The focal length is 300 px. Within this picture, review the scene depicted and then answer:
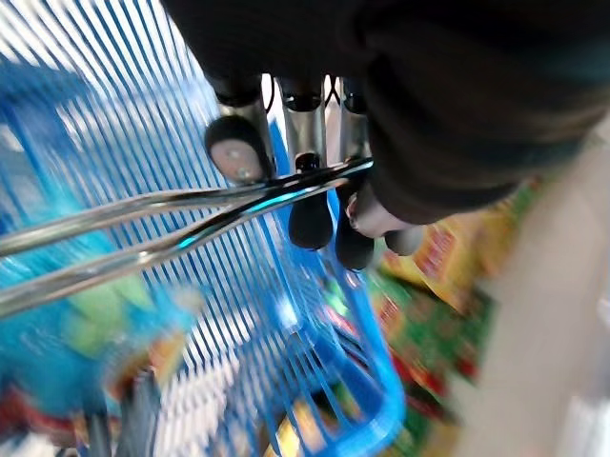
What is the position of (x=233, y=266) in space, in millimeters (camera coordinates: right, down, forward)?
(-91, 24, 347)

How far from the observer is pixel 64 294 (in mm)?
96

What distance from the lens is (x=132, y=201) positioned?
0.10 m

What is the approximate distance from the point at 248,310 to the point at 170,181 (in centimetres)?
16.9

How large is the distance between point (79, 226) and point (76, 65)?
24.7cm

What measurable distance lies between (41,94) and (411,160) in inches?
13.24

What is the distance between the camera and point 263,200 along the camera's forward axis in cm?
11.0

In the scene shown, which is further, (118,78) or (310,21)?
(118,78)

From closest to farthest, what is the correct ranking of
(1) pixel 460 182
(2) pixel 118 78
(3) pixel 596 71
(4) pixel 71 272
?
(3) pixel 596 71 → (1) pixel 460 182 → (4) pixel 71 272 → (2) pixel 118 78

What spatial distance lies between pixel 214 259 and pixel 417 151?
1.009 ft

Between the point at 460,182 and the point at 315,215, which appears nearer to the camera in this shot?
the point at 460,182

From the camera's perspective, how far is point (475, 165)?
60mm

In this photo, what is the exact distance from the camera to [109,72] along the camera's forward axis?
26.8cm

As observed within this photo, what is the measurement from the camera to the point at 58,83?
256 millimetres

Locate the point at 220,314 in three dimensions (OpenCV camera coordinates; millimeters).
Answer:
(-105, 80, 344)

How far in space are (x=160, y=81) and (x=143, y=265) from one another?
0.26 metres

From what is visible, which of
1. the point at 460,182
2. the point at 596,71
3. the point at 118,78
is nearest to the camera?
the point at 596,71

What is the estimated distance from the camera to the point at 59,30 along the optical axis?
0.753ft

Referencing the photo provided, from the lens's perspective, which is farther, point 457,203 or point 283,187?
point 283,187

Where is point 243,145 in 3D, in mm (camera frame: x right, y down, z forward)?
(-22, -33, 97)

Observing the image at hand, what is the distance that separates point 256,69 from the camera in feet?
0.23

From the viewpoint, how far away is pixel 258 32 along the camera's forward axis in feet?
0.20
